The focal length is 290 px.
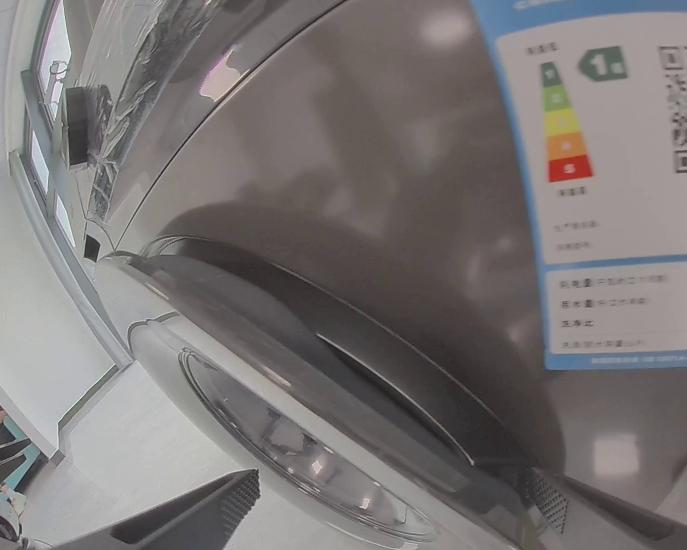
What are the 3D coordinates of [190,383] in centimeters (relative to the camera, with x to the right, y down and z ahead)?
(-18.0, 11.7, 30.6)

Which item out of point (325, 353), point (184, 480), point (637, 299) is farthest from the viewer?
point (184, 480)

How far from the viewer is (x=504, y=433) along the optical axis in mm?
91

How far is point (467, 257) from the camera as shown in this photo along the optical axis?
0.074 metres

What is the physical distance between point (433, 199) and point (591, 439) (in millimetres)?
108

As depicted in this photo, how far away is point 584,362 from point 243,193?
12.8 cm

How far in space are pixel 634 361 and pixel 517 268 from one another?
1.86 inches

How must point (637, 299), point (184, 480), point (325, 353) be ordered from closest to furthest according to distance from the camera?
1. point (637, 299)
2. point (325, 353)
3. point (184, 480)

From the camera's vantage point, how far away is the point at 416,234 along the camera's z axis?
7.9 centimetres

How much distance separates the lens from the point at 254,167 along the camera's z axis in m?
0.098

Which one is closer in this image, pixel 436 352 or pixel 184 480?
pixel 436 352

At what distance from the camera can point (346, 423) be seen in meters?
0.071

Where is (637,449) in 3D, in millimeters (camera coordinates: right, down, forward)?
(112, 64, 64)

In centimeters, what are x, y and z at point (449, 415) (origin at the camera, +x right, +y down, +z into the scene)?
(3.5, 4.6, 8.5)

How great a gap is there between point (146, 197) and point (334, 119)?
0.424 ft

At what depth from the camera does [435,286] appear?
84 mm

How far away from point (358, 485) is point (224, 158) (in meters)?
0.406

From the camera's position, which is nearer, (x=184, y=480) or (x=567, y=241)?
(x=567, y=241)

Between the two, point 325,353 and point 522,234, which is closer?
point 522,234

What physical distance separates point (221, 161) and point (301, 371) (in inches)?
3.18

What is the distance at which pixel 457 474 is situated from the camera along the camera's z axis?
70 millimetres

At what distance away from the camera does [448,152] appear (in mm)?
64

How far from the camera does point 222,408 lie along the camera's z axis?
34.3cm
